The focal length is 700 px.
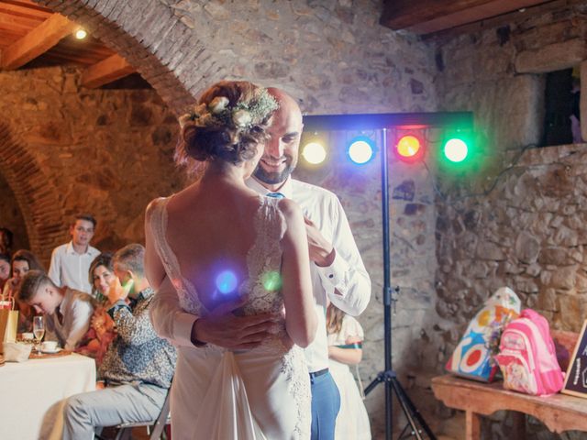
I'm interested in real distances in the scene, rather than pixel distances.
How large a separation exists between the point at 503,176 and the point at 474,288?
81 cm

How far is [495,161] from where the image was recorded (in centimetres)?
478

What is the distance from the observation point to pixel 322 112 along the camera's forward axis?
4602mm

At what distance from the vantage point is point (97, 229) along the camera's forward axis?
7.16 meters

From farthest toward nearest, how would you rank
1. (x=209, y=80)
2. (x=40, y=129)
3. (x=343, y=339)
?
1. (x=40, y=129)
2. (x=209, y=80)
3. (x=343, y=339)

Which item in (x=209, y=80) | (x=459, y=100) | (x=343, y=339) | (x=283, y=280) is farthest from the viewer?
(x=459, y=100)

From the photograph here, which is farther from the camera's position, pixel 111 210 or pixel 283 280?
pixel 111 210

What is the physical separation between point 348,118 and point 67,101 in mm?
4083

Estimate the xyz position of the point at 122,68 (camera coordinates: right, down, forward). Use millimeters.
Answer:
(-1539, -1365, 6270)

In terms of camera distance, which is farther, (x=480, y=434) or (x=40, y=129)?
(x=40, y=129)

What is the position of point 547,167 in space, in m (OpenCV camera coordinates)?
(1.62, -0.34, 4.46)

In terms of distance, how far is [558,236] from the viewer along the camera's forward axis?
4.41m

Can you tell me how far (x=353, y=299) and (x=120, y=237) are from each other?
5.42 meters

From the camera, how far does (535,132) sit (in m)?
4.58

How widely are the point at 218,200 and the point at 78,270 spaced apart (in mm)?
4788

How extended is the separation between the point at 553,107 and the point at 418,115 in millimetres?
1029

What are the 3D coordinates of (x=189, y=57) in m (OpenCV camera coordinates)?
(-0.61, -0.95, 4.08)

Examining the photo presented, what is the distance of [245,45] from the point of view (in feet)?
14.1

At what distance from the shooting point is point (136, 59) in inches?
163

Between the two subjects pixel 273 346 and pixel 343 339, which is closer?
pixel 273 346

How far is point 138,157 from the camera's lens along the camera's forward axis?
6973 millimetres

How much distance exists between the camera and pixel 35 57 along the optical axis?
6422mm

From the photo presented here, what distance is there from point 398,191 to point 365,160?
2.90ft
